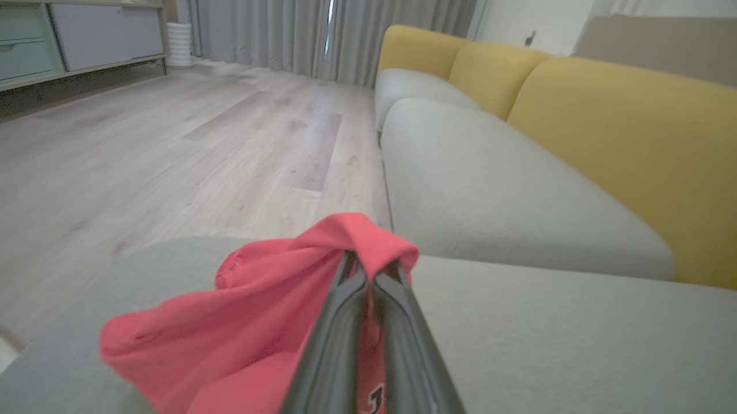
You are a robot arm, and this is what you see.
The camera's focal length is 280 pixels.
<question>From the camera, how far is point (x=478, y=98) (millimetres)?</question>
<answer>Approximately 1761mm.</answer>
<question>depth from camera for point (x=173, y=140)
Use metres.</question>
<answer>1.31m, roughly.</answer>
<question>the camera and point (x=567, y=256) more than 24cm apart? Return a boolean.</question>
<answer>true</answer>
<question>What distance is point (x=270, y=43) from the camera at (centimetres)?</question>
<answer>Point (x=270, y=43) sits about 299cm away.</answer>
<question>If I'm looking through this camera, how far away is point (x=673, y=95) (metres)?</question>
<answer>Point (x=673, y=95) sits about 0.70m away.</answer>
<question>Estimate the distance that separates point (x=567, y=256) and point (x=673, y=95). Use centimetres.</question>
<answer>approx 61cm</answer>
